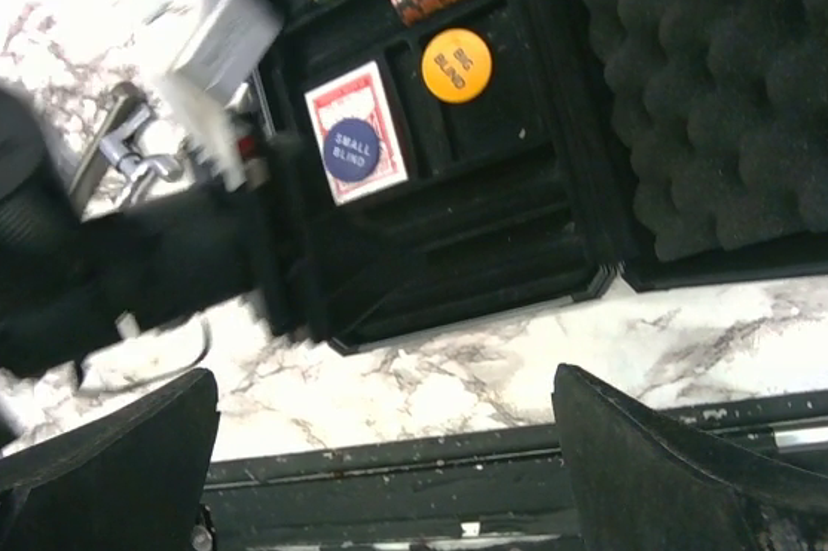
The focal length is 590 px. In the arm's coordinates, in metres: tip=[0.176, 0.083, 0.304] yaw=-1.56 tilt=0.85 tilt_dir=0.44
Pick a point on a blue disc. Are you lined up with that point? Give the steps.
Blue disc: pixel (351, 144)
Going straight down, the gripper lands at: (569, 292)
Error right in the picture ≈ -0.165 m
Error up in the picture ≈ 0.107 m
Picture right, in the arm's axes = (cos(yaw), sin(yaw)) = (cos(-1.56), sin(-1.56)) = (0.011, -1.000)
Picture up, in the arm's axes = (-sin(yaw), cos(yaw)) = (1.000, 0.011)
Move = error right × picture right + error up × picture up = -0.165 × (0.011, -1.000) + 0.107 × (1.000, 0.011) = (0.105, 0.166) m
Goal = tip + move = (0.176, 0.083) + (0.105, 0.166) = (0.281, 0.249) m
Length of the move = √(0.105² + 0.166²) = 0.196 m
Lined up (within 0.02 m)? 0.196 ≥ 0.02, so no
